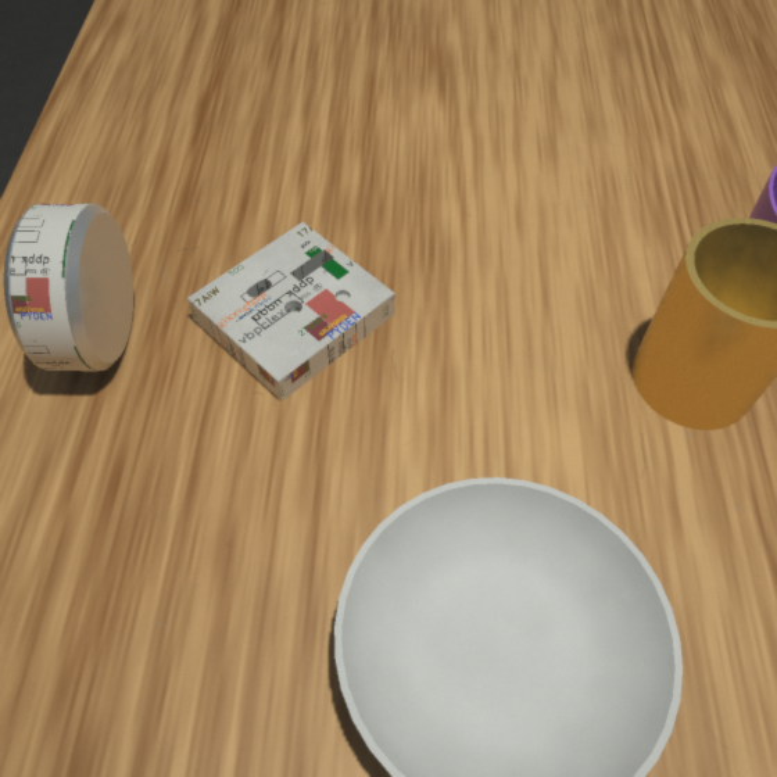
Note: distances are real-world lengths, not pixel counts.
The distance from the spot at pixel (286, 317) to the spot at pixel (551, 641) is 212 mm.
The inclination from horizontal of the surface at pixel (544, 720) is 0°.
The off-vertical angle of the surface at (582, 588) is 58°.
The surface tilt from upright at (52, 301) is 42°.
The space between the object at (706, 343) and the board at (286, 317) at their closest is 137 mm.
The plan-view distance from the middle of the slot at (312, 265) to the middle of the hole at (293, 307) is 32 mm.
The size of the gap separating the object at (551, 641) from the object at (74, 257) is 165 mm.
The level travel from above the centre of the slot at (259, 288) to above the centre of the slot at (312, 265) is 33 mm.
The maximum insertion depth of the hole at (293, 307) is 10 mm.
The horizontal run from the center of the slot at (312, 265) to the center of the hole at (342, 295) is 29 mm.
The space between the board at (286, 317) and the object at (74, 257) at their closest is 33 mm.
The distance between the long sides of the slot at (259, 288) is 8 mm.
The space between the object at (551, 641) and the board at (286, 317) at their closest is 98 mm.
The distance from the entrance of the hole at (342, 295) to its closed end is 4 mm.
